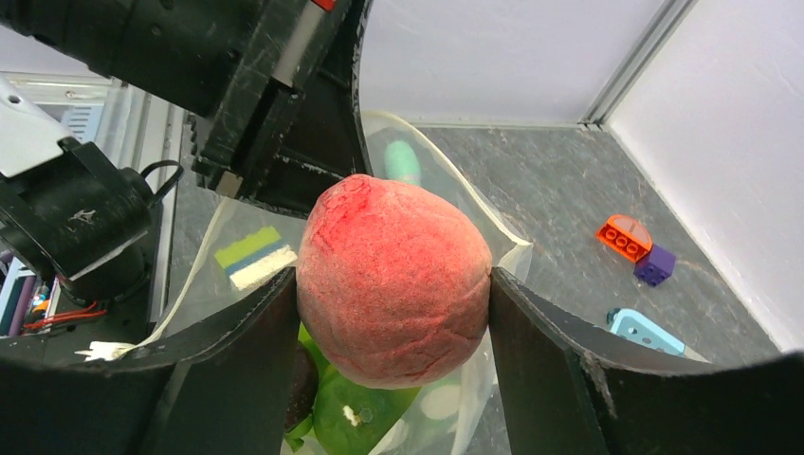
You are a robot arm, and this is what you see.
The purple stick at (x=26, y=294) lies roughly 39.1 cm from the fingertips.
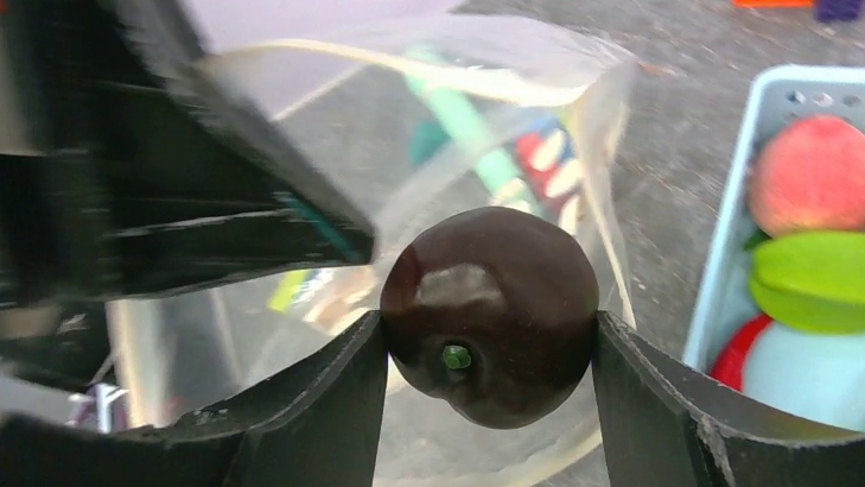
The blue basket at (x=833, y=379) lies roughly 24.3 cm from the fingertips.
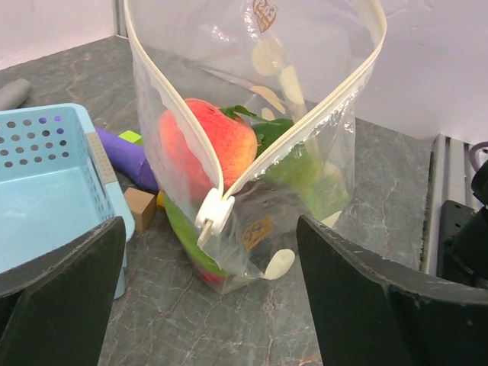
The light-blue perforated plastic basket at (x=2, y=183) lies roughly 32.0 cm from the fingertips.
